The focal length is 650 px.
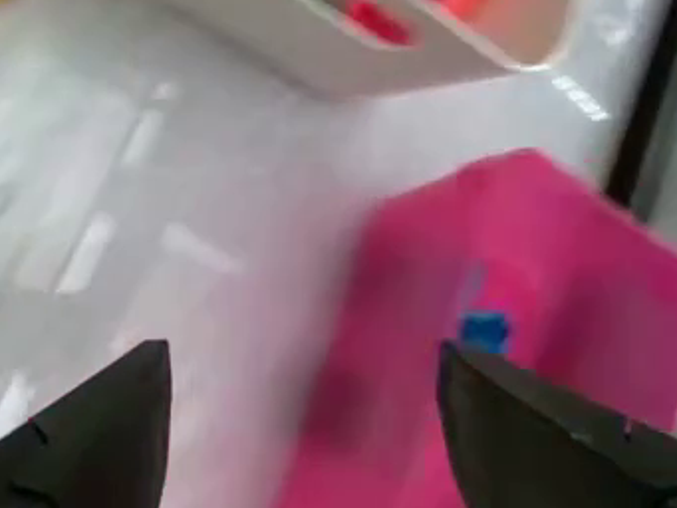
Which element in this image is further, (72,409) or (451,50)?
(451,50)

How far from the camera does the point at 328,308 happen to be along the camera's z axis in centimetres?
25.9

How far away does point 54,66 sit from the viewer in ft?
0.645

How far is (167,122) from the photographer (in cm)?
22.0

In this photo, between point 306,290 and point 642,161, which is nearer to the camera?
point 306,290

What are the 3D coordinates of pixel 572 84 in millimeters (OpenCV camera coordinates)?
(116, -86, 352)

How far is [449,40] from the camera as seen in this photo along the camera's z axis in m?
0.195

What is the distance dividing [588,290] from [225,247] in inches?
6.57

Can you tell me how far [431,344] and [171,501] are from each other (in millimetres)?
104

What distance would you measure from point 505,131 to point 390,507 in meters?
0.194

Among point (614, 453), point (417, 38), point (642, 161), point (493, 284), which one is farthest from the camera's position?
point (642, 161)

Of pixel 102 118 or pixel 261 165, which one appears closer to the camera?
pixel 102 118

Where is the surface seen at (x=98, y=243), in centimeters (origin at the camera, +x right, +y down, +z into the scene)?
(-7.9, -0.4, 20.4)

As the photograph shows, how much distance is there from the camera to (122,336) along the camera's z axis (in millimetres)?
208

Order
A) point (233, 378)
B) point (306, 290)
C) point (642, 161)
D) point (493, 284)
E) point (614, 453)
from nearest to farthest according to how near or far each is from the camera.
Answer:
point (614, 453) → point (233, 378) → point (306, 290) → point (493, 284) → point (642, 161)

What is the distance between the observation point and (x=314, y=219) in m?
0.256

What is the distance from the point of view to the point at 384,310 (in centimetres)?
23.8

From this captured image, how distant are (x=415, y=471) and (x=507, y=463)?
0.373ft

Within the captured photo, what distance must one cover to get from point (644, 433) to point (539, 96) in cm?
28.4

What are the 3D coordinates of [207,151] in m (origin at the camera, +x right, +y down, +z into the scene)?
(-0.047, -0.037, 0.229)

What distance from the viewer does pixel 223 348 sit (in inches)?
9.09

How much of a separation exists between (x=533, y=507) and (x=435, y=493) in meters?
0.221

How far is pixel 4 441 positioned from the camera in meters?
0.066
